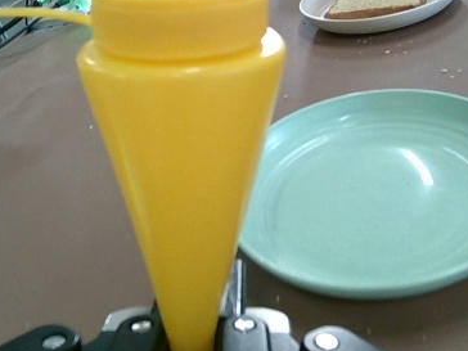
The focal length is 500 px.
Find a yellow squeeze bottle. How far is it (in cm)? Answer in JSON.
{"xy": [181, 63], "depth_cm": 9.1}
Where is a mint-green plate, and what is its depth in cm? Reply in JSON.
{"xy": [390, 194], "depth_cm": 32.7}
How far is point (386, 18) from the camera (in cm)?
53.8
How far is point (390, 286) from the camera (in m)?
0.24
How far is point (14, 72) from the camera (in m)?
0.81
